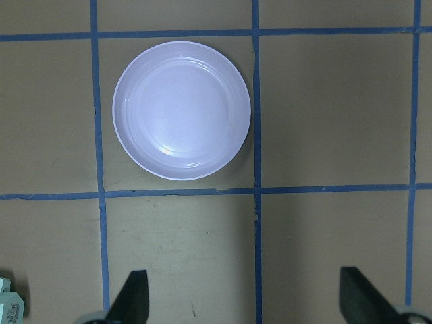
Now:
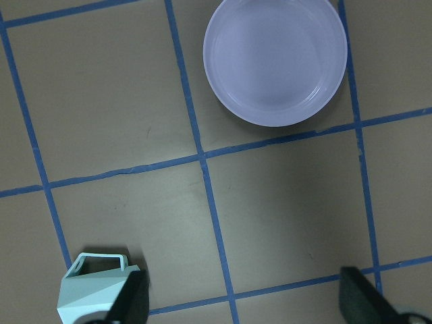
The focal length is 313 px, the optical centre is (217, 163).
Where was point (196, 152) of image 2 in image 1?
[96, 190]
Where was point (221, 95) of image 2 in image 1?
[125, 140]
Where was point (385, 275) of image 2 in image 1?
out of view
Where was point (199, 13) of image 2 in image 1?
[121, 62]
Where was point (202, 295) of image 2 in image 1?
out of view
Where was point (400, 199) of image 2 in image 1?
[291, 271]
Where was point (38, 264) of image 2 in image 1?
out of view
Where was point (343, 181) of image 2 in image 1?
[236, 243]
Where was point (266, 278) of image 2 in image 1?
out of view
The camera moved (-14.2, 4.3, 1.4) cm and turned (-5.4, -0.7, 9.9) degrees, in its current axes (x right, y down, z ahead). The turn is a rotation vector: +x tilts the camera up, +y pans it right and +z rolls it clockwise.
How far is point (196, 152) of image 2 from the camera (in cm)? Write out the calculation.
Same point in image 1: (96, 190)
Lens distortion: small
Corrected for the turn = (96, 190) rotated by (5.4, 0.7, -9.9) degrees = (105, 180)
Shift in x = 105 − 196 = -91 px
Pixels from centre = 105 − 217 = -112 px
Depth = (focal length × move right − pixels from centre × move ahead) ÷ shift = (313 × (-14.2) − (-112) × 1.4) ÷ (-91) = (-4444.6 − (-156.8)) ÷ (-91) = -4287.8 ÷ (-91) = 47.1 cm
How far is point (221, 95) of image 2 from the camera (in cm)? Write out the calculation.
Same point in image 1: (125, 140)
Lens distortion: small
Corrected for the turn = (125, 140) rotated by (5.4, 0.7, -9.9) degrees = (123, 126)
Shift in x = 123 − 221 = -98 px
Pixels from centre = 123 − 217 = -94 px
Depth = (focal length × move right − pixels from centre × move ahead) ÷ shift = (313 × (-14.2) − (-94) × 1.4) ÷ (-98) = (-4444.6 − (-131.6)) ÷ (-98) = -4313 ÷ (-98) = 44.0 cm
